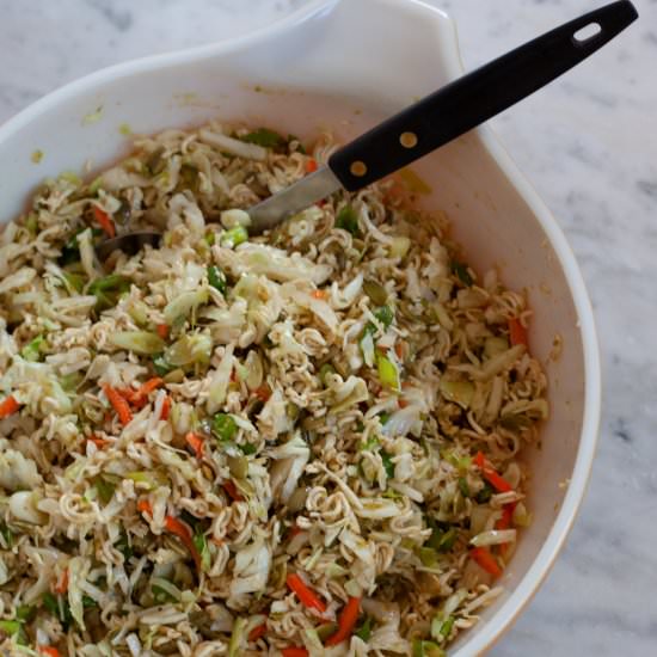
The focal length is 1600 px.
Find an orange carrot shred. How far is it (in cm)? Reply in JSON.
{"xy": [345, 621], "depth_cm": 62.7}
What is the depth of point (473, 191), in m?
0.688
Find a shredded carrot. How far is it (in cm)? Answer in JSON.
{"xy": [175, 530], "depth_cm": 62.1}
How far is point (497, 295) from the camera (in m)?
0.692
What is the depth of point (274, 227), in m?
0.698
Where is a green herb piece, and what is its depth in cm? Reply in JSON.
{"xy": [265, 137], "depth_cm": 71.5}
